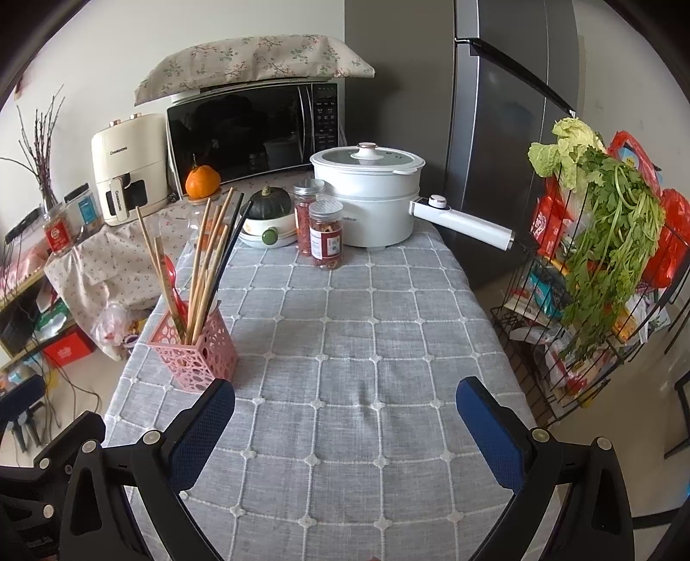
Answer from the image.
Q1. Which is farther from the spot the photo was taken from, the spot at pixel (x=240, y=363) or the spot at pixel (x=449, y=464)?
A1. the spot at pixel (x=240, y=363)

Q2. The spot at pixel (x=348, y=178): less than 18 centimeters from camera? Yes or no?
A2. no

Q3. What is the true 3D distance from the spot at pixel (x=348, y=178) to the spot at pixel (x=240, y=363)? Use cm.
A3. 34.7 centimeters

